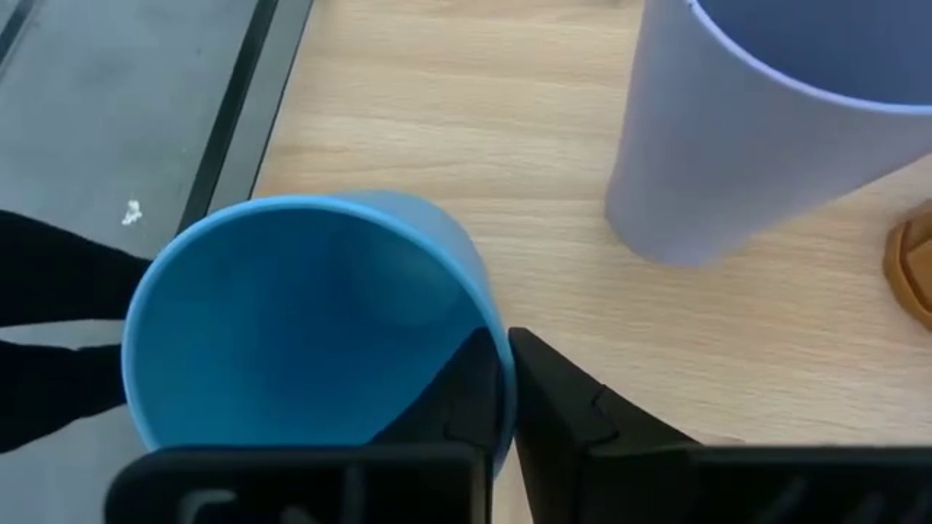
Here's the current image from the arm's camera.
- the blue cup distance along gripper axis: 4 cm
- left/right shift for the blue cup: 6 cm to the left
